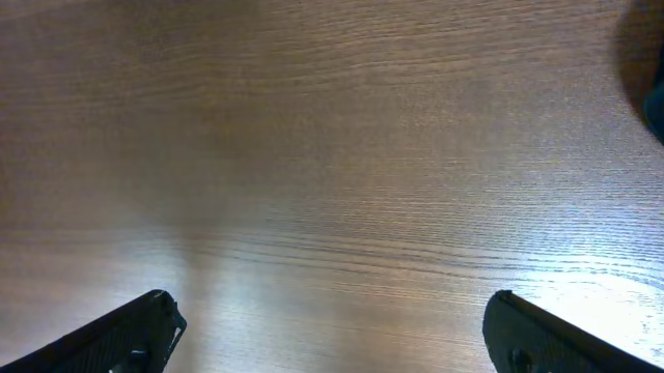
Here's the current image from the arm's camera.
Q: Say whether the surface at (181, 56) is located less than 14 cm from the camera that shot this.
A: no
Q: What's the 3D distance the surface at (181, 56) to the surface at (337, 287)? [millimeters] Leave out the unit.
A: 266
